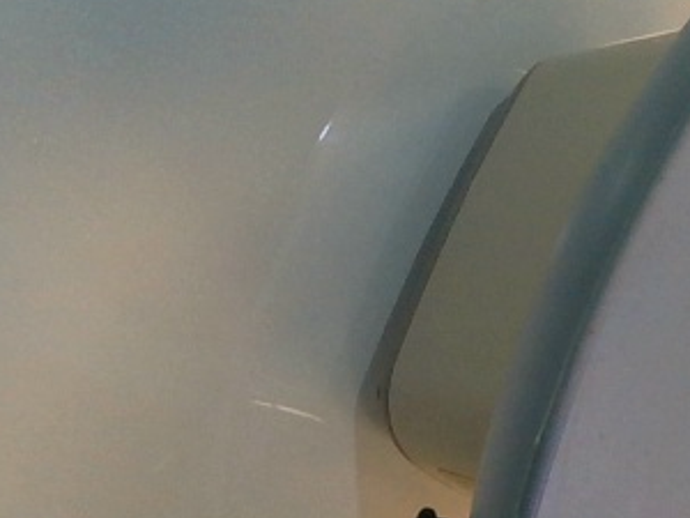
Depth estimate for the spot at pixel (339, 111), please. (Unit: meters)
Roughly 0.450 m from the viewpoint.
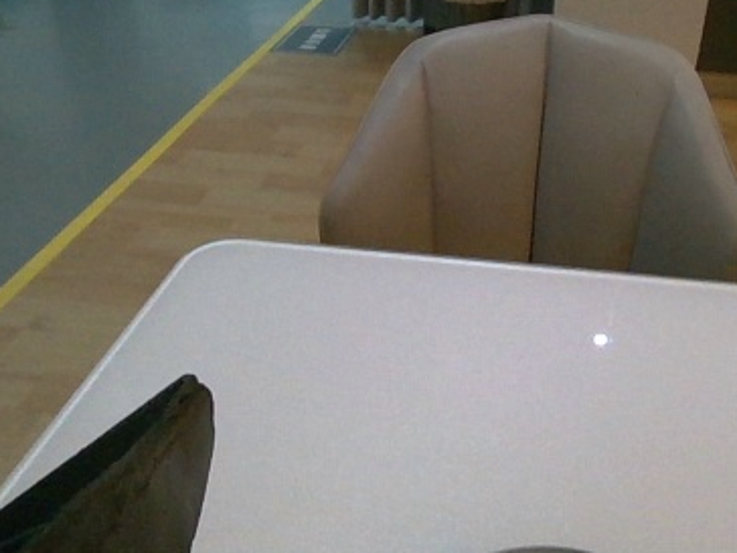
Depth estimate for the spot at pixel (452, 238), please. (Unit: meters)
Roughly 0.929 m from the viewpoint.
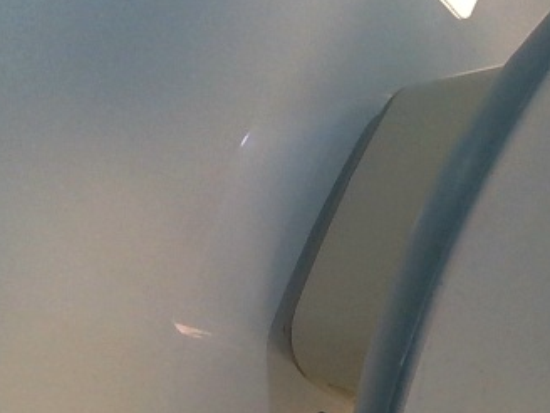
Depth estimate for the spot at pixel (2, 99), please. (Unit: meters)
Roughly 0.369 m from the viewpoint.
